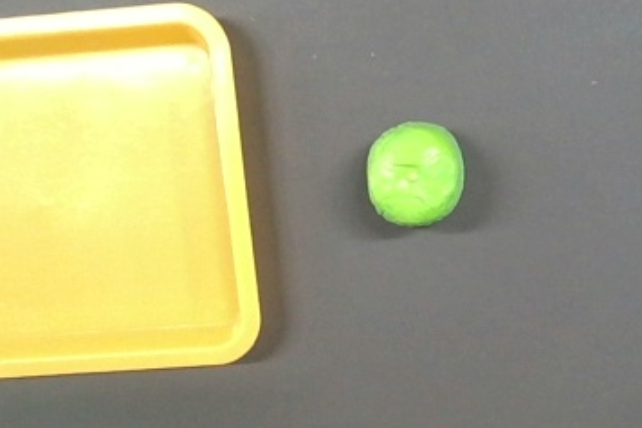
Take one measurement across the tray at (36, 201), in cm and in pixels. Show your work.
Physical size ≈ 26.6 cm
Opposite edges: (18, 19), (49, 373)
Size in pixels = √((49 - 18)² + (373 - 19)²) = 355 px
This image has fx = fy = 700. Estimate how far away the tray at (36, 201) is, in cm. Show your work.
Depth = focal length × physical size / size in pixels = 700 × 26.6 / 355 = 52.5 cm
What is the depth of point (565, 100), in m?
0.521
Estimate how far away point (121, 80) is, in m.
0.528
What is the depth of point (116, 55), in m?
0.525
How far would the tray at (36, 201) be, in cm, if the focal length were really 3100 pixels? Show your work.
Depth = focal length × physical size / size in pixels = 3100 × 26.6 / 355 = 232.3 cm
